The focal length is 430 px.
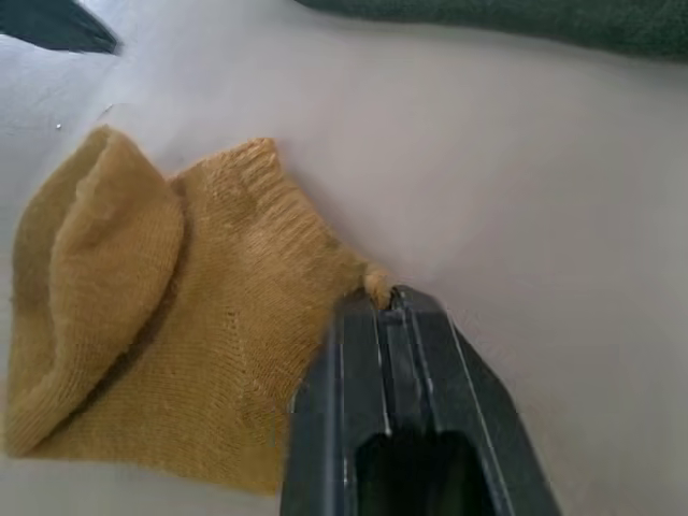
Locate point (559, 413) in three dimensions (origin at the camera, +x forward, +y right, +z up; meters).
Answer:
(0.086, 0.045, -0.032)

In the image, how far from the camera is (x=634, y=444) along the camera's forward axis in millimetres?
81

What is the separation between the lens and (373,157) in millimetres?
125

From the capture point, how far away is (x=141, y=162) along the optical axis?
0.374ft

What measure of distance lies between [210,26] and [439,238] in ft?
0.48

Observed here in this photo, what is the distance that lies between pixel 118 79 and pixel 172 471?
0.578ft

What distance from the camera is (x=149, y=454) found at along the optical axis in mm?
96

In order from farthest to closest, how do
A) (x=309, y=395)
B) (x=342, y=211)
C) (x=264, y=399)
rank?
(x=342, y=211) > (x=264, y=399) > (x=309, y=395)

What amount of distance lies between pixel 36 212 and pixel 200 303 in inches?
2.31

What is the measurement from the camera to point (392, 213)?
116 mm

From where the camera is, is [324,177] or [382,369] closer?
[382,369]

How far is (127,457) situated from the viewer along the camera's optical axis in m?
0.10

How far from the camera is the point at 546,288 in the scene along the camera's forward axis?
9.5 centimetres

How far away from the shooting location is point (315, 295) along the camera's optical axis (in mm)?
97

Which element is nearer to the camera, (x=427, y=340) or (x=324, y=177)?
(x=427, y=340)

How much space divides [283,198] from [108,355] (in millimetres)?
57

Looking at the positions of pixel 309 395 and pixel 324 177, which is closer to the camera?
pixel 309 395

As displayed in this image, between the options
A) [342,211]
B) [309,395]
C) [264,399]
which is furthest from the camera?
[342,211]

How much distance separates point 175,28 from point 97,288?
0.15 metres

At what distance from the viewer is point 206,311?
0.346 ft

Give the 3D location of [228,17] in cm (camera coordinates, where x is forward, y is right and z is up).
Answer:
(18.1, -4.7, 10.3)

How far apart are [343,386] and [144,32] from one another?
0.21 m

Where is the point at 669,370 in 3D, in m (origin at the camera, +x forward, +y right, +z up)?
(0.084, 0.066, -0.022)
